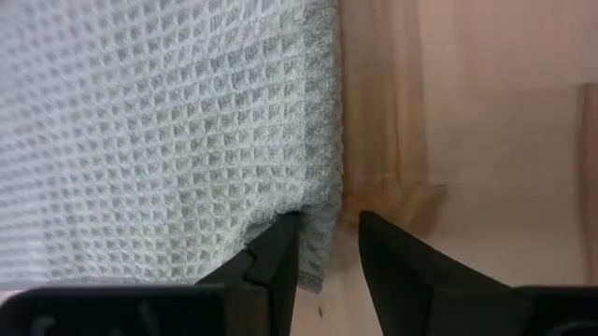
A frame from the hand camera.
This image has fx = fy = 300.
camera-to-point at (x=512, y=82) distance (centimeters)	8.4
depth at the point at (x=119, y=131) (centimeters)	12.7
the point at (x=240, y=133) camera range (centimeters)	10.9
